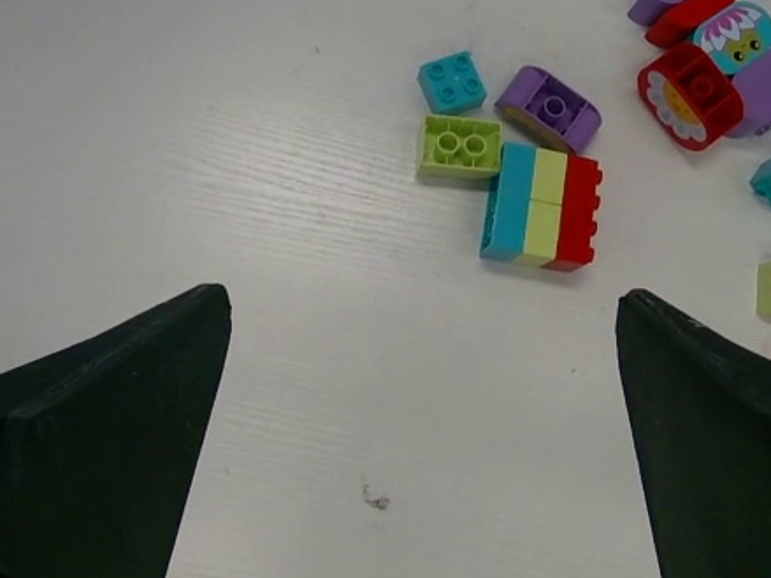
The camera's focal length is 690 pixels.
Which border of the frame, left or right, lies nearest the purple brick near (538, 102)? Answer: right
Hooking the purple brick near (538, 102) and towing it leftward across the picture would take it which way, toward the centre or away from the centre? Answer: toward the centre
